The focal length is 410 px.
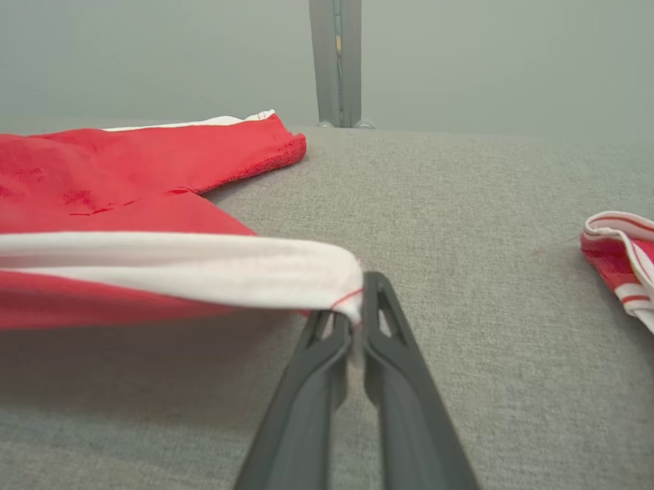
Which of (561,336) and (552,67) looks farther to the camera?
(552,67)

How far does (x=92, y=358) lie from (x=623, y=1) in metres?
0.708

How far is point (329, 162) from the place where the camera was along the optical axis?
325mm

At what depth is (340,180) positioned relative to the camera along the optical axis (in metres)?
0.298

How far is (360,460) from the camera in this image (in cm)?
15.1

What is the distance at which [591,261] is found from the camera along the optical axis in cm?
21.5

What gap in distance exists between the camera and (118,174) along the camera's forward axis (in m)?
0.259

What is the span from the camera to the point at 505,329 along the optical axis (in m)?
0.190

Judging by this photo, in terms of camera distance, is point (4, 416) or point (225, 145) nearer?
point (4, 416)

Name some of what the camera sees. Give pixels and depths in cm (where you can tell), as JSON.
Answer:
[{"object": "table", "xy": [576, 400], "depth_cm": 16.3}, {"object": "garment", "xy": [17, 180]}]

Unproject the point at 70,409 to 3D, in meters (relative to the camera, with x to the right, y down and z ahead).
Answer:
(-0.109, 0.070, 0.174)

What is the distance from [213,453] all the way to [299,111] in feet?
2.059

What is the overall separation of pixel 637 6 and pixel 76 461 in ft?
2.441

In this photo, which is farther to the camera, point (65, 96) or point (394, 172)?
point (65, 96)

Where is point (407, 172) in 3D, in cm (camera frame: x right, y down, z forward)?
(6.1, -5.3, 30.5)

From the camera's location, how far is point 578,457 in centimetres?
14.7

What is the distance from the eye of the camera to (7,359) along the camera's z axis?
19.5cm

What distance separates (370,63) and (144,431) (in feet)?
2.002
